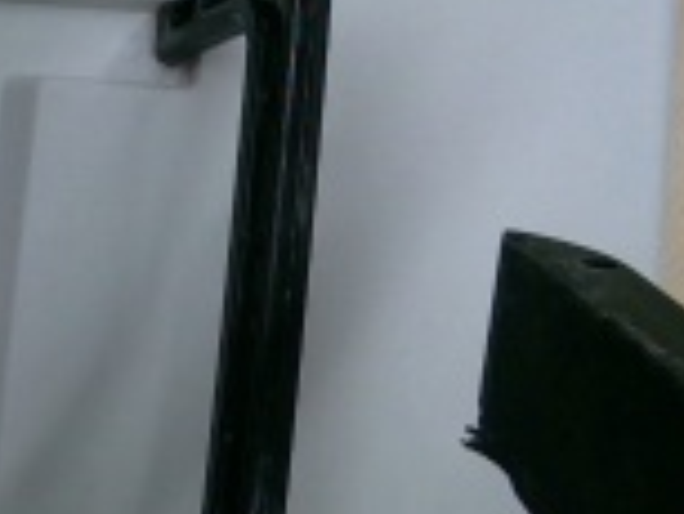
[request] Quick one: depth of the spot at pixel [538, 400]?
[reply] 0.100 m
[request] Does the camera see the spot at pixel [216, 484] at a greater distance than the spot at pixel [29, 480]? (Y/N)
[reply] N
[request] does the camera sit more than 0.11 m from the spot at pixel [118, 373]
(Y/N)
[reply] Y
